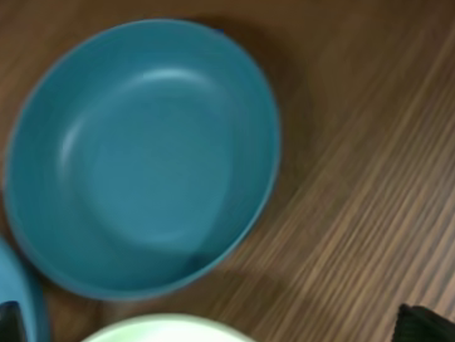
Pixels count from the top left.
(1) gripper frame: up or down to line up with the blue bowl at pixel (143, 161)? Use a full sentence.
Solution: For pointing at the blue bowl at pixel (143, 161), the required vertical shift in the tool frame is down.
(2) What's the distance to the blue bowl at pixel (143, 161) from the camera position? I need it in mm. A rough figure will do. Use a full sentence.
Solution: The distance from the camera to the blue bowl at pixel (143, 161) is 328 millimetres.
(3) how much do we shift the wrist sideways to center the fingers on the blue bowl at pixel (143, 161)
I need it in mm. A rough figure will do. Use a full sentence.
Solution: Measured sideways from the fingers, the position of the blue bowl at pixel (143, 161) is 63 millimetres left.
